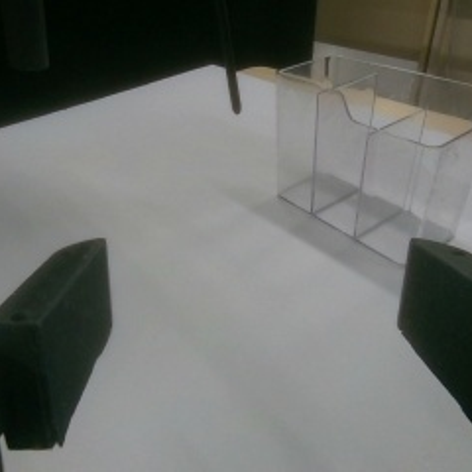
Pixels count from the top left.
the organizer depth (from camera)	28.3 cm
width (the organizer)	13.2 cm
